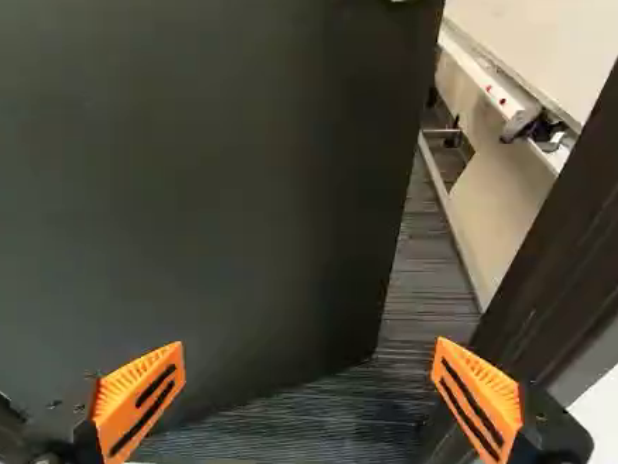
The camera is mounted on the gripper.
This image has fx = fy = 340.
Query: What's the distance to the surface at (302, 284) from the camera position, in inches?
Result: Roughly 29.9in
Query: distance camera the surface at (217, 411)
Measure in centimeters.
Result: Roughly 94.9cm
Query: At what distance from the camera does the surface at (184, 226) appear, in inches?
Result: Roughly 22.5in
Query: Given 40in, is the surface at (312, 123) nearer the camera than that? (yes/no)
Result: Yes
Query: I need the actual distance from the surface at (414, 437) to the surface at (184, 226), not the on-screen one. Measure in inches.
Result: Roughly 33.1in
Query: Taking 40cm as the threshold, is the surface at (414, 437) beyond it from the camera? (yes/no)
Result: Yes
